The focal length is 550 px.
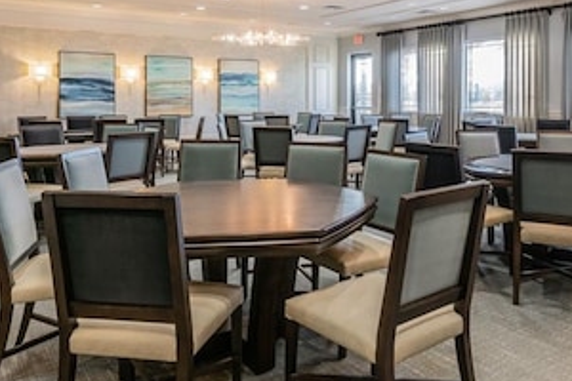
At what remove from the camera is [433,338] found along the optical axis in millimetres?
2026

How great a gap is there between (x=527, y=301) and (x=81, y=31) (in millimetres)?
9057

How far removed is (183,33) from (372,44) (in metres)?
4.35

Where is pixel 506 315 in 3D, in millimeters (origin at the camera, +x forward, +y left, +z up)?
(3333, -1294, -710)

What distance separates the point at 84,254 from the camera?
1.86m

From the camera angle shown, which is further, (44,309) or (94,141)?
(94,141)

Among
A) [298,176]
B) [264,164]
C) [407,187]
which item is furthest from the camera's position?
[264,164]

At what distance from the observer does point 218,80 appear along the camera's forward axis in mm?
11501

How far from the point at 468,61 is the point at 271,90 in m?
4.33

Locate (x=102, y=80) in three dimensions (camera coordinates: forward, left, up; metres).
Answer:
(10.20, 3.42, 2.08)

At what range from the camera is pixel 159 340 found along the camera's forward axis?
1.96 metres

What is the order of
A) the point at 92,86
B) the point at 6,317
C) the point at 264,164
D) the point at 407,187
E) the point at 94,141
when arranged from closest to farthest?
the point at 6,317, the point at 407,187, the point at 264,164, the point at 94,141, the point at 92,86

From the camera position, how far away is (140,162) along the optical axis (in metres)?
5.02

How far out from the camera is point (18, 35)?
9.39 m

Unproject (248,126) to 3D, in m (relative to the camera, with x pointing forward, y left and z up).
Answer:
(7.75, 0.52, 0.93)

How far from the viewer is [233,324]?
236 centimetres

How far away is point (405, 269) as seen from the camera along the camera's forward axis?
181 centimetres

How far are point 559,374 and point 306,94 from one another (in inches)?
419

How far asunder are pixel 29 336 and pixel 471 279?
2332 millimetres

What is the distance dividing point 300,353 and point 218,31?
31.2ft

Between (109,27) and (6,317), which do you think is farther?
(109,27)

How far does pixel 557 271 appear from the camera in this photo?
11.6ft

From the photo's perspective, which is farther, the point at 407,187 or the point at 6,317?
the point at 407,187
